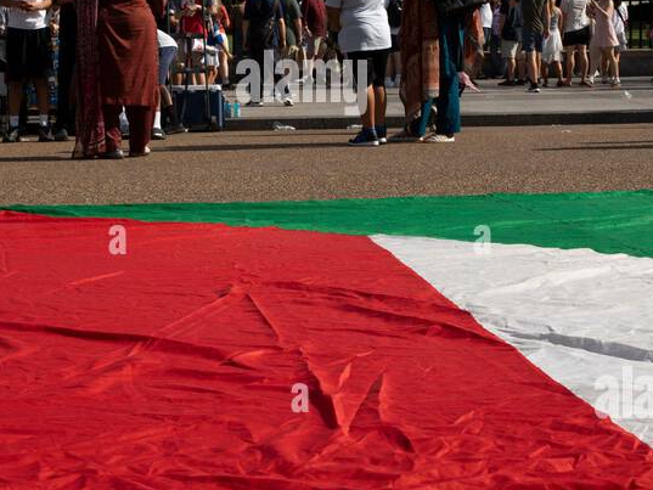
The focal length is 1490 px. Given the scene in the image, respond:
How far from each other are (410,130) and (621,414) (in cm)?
946

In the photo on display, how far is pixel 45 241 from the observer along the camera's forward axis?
6257mm

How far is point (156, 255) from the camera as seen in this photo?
5831mm

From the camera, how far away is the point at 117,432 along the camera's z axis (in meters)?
3.27

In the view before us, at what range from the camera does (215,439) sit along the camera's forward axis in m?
3.23

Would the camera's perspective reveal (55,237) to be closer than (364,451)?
No

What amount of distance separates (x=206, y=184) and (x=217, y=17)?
1048cm

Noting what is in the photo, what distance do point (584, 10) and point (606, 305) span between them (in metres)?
20.1

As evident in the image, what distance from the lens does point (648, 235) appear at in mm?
6298

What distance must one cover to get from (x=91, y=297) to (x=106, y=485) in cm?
213

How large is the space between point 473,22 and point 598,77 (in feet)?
45.1

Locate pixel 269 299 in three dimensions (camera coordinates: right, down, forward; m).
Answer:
(-0.19, 0.18, 4.87)

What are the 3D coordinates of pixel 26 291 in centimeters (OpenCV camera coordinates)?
(-102, 16, 506)

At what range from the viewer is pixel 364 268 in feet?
18.1

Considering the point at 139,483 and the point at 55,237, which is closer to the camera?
the point at 139,483

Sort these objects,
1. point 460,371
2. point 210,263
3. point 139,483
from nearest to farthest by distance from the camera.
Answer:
point 139,483, point 460,371, point 210,263

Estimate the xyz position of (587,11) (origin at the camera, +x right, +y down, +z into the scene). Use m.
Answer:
(4.31, -3.85, 24.41)

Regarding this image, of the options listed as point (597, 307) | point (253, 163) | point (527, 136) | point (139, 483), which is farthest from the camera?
point (527, 136)

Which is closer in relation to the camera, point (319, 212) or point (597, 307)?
point (597, 307)

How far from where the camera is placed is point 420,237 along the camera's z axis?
6.31 m

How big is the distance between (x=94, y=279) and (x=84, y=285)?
126 mm

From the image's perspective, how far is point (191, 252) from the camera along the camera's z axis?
591cm

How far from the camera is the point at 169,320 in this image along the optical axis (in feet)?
14.8
